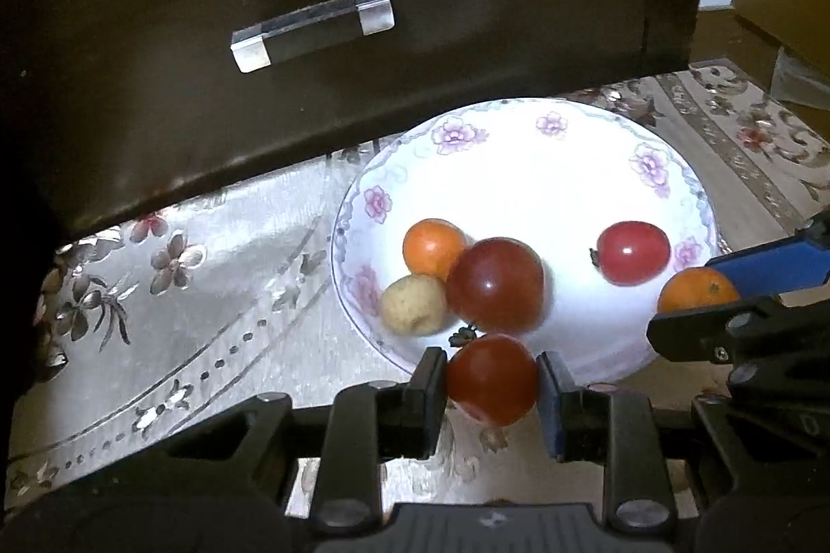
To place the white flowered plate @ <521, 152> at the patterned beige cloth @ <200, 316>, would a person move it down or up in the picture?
Down
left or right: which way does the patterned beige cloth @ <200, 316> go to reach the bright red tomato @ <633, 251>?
Right
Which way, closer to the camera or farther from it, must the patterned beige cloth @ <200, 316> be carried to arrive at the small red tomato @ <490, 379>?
Closer
